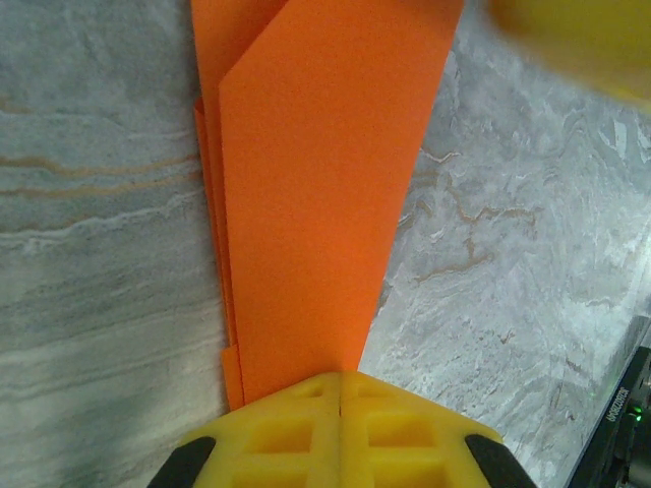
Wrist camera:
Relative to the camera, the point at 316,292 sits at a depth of 0.082 metres.
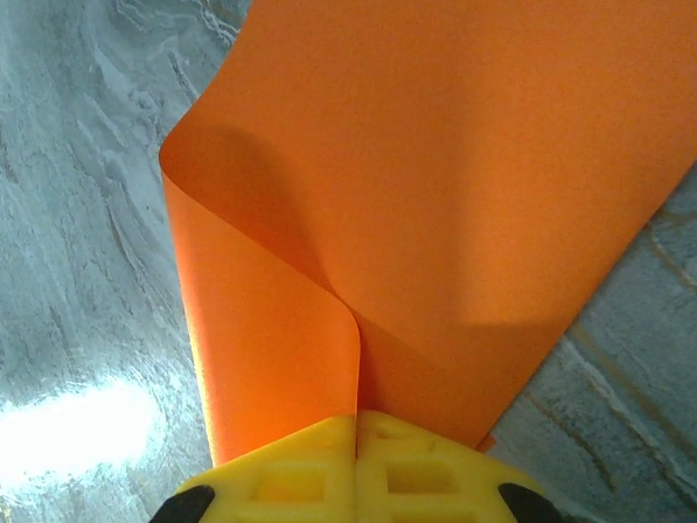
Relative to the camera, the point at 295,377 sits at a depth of 0.103 metres.
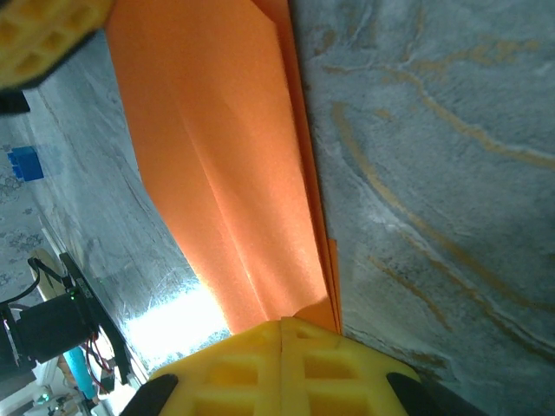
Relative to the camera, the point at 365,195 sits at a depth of 0.062 metres.
